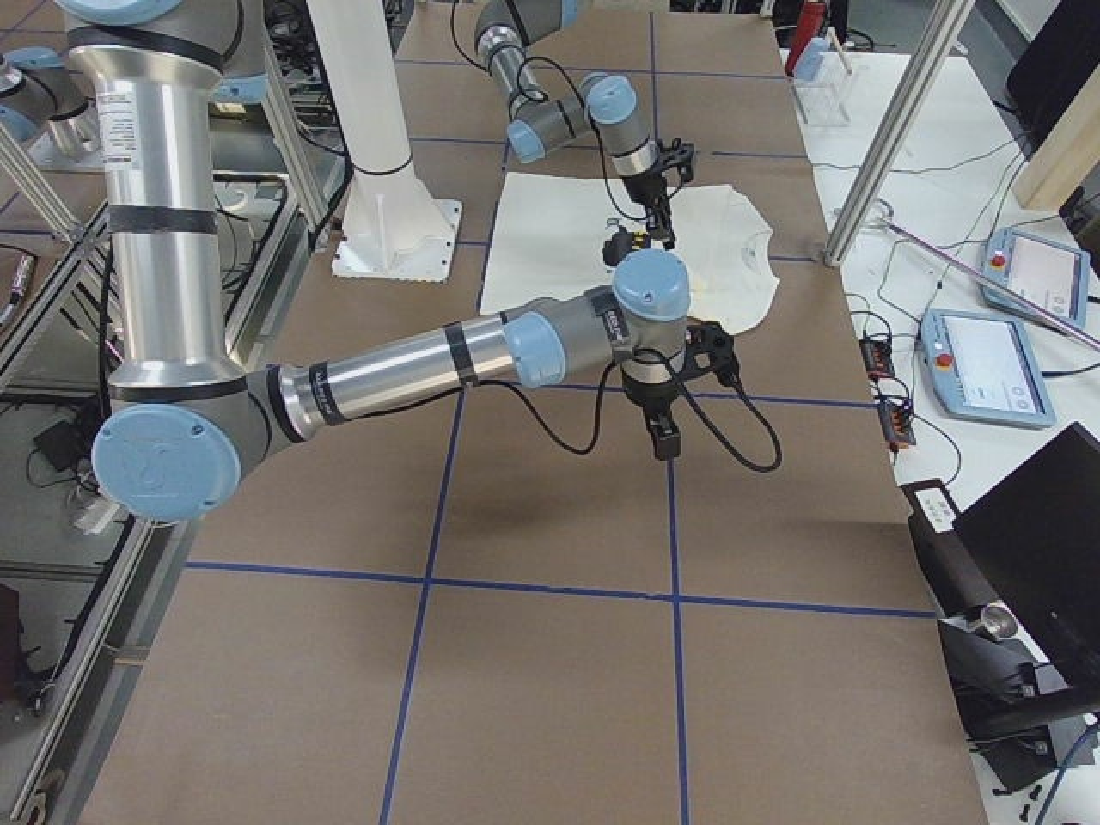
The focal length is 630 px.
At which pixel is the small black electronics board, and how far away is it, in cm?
(877, 353), 137.5 cm
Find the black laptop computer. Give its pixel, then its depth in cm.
(1033, 540), 87.4 cm
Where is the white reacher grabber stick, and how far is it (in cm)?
(882, 213), 170.8 cm
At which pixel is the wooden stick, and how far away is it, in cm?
(831, 31), 192.2 cm
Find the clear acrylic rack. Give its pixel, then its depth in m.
(822, 81), 1.914 m
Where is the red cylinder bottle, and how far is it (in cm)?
(808, 28), 197.8 cm
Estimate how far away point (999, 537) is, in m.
0.936
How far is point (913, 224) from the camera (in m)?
1.689
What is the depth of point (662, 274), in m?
0.616
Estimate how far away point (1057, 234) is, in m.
1.673
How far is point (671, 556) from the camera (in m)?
1.048
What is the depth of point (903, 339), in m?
1.452
